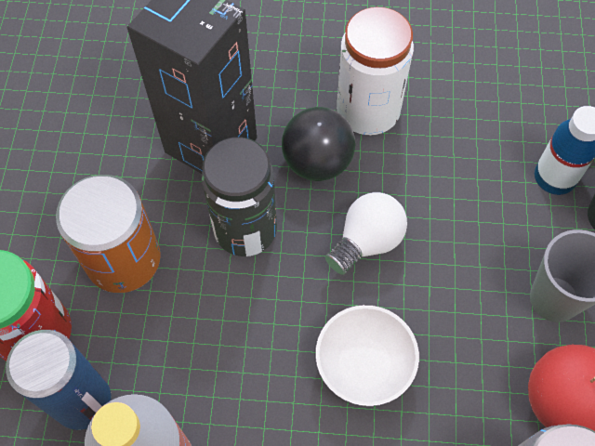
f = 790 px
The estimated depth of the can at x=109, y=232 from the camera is 67.2 cm.
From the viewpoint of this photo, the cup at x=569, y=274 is 75.5 cm away.
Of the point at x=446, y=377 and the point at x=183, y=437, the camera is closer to the point at x=183, y=437.
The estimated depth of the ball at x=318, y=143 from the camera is 75.7 cm.
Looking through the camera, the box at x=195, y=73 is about 64.7 cm away.
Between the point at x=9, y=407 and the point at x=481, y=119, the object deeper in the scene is the point at x=481, y=119.
